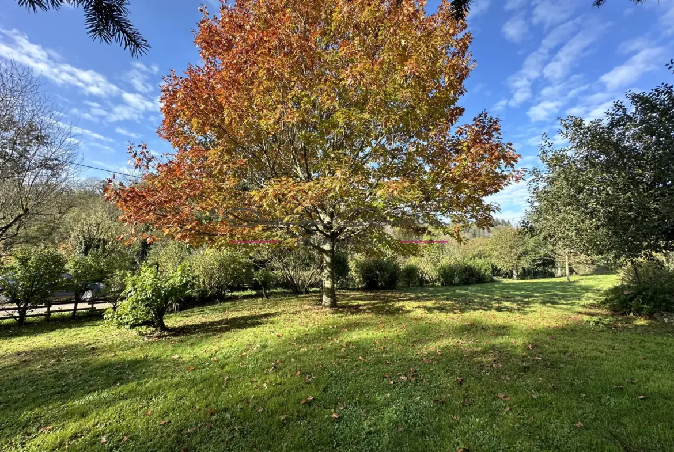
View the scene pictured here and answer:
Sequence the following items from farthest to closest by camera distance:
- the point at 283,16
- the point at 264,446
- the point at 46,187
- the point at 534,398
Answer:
the point at 46,187 > the point at 283,16 > the point at 534,398 > the point at 264,446

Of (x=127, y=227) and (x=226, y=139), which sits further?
(x=127, y=227)

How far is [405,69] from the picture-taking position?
5.94 m

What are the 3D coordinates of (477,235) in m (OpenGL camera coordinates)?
(35.53, -2.32, -66.94)

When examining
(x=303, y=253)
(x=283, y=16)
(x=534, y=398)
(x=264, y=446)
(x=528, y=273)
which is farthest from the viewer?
(x=528, y=273)

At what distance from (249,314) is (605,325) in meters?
10.5

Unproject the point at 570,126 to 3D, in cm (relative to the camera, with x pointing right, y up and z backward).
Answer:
(771, 329, -876)

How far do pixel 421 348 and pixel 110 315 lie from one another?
759 centimetres

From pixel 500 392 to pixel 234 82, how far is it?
330 inches

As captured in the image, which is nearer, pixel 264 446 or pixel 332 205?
pixel 264 446

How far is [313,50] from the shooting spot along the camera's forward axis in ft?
22.9

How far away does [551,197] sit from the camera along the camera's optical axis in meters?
9.62

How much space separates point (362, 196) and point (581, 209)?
7156mm

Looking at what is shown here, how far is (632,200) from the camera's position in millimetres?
7156

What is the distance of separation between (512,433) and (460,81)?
8172 millimetres

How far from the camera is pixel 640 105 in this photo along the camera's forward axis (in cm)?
744

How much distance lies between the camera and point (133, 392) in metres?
3.94

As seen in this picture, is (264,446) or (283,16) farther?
(283,16)

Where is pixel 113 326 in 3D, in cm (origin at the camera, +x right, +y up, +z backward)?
(-649, -291, -771)

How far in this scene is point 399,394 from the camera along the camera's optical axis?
3.77 meters

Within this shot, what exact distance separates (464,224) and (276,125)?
6.13 metres

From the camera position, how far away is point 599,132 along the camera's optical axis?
8.03 meters

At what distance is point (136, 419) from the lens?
10.7 ft
